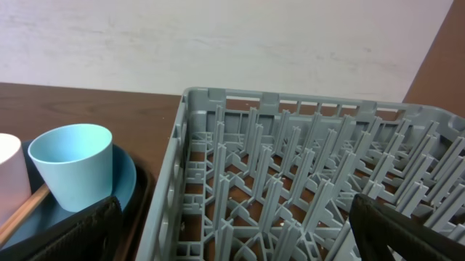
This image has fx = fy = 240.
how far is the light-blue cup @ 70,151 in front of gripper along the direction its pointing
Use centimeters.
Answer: approx. 16.9 cm
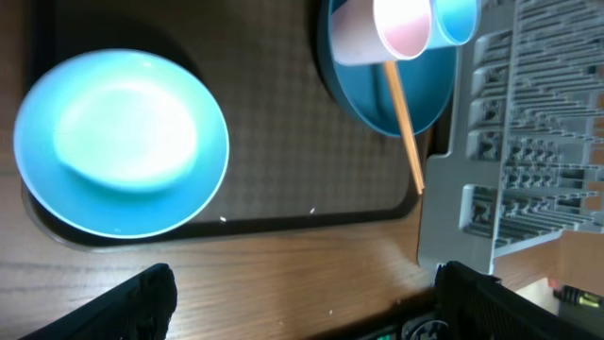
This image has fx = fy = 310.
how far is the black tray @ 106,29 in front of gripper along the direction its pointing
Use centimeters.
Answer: approx. 17.0 cm
